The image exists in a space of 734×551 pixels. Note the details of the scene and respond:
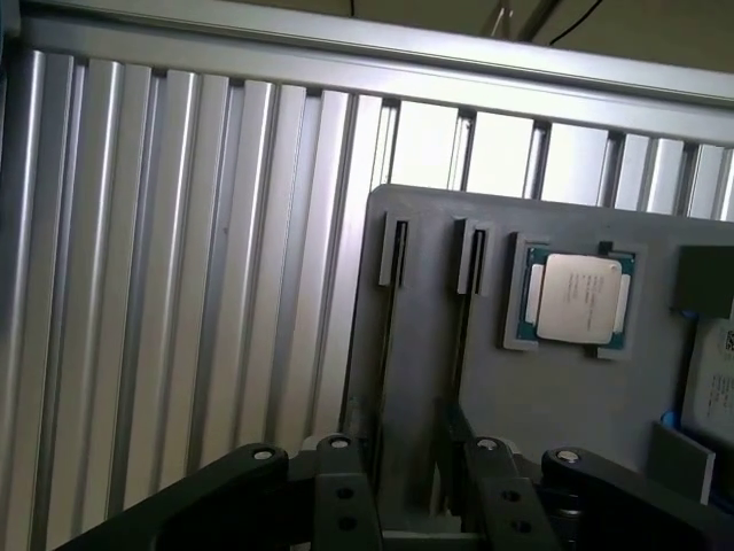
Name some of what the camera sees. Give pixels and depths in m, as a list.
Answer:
- processor chip (579,296): 0.218 m

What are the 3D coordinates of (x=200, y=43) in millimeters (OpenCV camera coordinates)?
(-86, -123, 231)

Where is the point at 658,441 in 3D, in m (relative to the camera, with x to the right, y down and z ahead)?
(0.151, 0.082, 0.229)

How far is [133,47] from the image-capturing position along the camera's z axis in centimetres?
23.0

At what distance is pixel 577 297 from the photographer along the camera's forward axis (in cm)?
21.8

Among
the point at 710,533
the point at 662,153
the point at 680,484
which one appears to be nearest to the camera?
the point at 710,533

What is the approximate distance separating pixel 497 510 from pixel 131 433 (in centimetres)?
22.7

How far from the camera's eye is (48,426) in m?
0.245

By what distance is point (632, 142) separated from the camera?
23.6 centimetres

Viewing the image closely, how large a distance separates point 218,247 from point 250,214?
0.025 metres

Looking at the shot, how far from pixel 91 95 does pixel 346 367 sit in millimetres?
195

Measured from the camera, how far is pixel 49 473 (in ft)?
0.807

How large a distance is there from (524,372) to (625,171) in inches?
4.67

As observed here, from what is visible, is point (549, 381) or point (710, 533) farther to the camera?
point (549, 381)

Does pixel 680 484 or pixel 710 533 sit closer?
pixel 710 533

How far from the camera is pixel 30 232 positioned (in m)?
0.237

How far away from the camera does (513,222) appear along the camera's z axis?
229 mm

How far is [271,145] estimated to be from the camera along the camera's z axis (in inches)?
9.33
